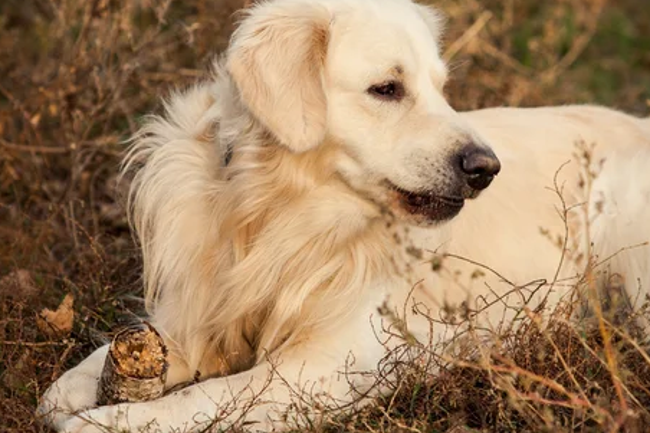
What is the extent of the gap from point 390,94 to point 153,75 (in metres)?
1.92

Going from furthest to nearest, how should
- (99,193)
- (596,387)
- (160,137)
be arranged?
(99,193), (160,137), (596,387)

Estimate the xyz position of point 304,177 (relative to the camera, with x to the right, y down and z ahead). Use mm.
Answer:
(-67, -124, 3265)

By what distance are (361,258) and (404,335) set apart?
580 millimetres

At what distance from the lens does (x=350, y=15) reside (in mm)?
3315

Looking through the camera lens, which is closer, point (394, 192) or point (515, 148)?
point (394, 192)

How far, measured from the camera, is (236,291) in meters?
3.37

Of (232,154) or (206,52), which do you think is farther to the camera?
(206,52)

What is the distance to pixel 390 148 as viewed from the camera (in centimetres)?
317

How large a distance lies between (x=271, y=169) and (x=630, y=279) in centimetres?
147

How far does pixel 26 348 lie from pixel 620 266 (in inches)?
84.4

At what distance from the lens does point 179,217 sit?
3.39 metres

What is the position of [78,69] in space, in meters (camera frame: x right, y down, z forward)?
(-1.11, -0.66, 4.65)

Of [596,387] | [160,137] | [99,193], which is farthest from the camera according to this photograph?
[99,193]

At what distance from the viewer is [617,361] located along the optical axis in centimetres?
254

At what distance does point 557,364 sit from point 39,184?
253 cm

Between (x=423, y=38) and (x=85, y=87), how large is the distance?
6.04 ft

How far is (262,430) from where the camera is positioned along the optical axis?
309 cm

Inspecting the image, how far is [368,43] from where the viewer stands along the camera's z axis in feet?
10.7

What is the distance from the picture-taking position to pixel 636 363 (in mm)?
3126

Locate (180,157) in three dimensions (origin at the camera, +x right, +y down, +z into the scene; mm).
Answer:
(-484, -198, 3435)

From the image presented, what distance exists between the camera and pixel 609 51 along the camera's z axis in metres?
7.29

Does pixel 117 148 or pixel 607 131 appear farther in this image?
pixel 117 148
